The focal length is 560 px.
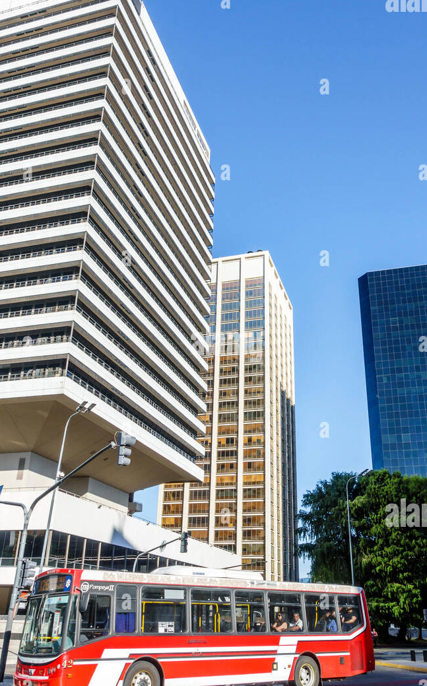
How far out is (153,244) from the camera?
63476mm

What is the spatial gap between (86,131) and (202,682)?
4983cm

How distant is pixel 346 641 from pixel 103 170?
4700cm

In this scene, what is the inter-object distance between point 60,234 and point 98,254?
4.07 meters

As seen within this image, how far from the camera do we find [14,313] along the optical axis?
48724 millimetres

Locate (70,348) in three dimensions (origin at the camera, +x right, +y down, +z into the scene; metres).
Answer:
(-11.25, 0.51, 44.66)

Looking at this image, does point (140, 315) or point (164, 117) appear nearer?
point (140, 315)

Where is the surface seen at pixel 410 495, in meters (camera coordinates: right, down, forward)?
(17.20, 13.30, 48.11)

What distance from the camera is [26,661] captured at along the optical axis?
1296 cm

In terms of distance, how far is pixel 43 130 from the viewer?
57.1 metres

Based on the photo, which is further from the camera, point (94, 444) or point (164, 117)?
point (164, 117)

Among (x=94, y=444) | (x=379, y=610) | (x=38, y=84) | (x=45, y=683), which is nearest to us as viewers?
(x=45, y=683)

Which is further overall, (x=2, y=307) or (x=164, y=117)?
(x=164, y=117)

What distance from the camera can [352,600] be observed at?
18.7 meters

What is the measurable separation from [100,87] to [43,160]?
9107 millimetres

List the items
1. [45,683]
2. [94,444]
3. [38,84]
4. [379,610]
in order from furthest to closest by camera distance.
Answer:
[38,84] → [94,444] → [379,610] → [45,683]

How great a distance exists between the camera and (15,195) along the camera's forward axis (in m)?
53.4

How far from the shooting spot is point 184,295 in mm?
70123

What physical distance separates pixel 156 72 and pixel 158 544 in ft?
177

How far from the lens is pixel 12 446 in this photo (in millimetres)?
48468

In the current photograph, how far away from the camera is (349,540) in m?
44.8

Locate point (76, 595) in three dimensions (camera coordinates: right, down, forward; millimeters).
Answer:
(-3225, 5940, 13001)

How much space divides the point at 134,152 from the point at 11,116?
12.8 m
